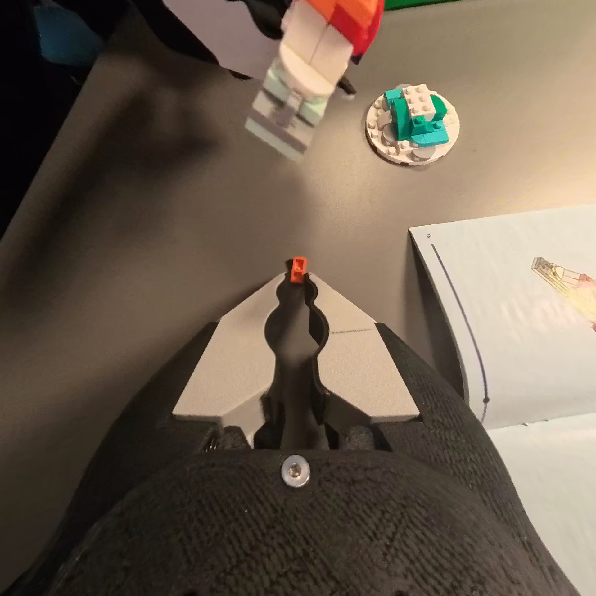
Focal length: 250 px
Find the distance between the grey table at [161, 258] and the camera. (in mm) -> 161 mm
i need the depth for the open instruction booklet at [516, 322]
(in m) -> 0.131 m
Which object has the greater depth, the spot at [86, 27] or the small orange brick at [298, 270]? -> the spot at [86, 27]
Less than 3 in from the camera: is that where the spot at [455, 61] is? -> no
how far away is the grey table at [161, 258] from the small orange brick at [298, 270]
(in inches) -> 3.5 in
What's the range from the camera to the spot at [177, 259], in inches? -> 6.3 in
